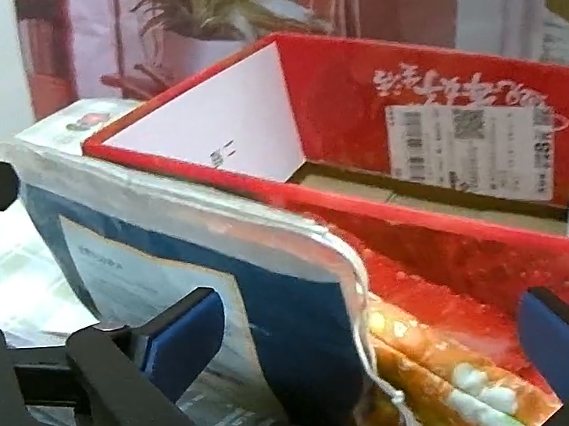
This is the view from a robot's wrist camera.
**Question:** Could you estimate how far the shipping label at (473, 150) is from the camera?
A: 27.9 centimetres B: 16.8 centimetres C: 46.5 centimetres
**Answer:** C: 46.5 centimetres

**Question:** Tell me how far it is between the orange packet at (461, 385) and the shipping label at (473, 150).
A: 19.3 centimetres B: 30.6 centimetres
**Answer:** B: 30.6 centimetres

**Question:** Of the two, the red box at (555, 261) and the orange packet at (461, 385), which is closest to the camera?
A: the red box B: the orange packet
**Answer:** B: the orange packet

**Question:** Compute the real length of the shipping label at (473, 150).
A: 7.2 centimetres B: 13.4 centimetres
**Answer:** B: 13.4 centimetres

